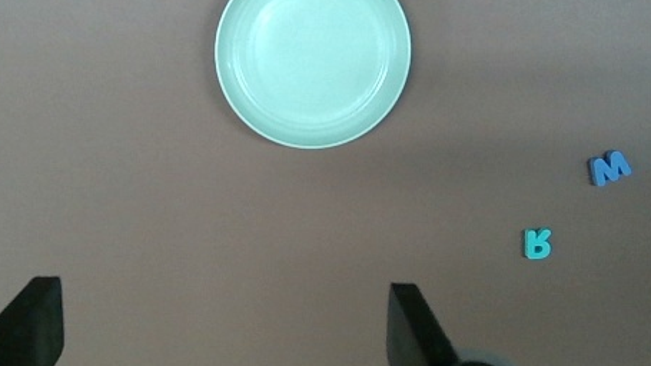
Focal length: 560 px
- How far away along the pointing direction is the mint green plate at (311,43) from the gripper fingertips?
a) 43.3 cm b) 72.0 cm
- a
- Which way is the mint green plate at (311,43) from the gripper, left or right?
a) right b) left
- a
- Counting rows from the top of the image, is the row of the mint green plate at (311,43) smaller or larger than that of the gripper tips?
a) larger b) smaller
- b
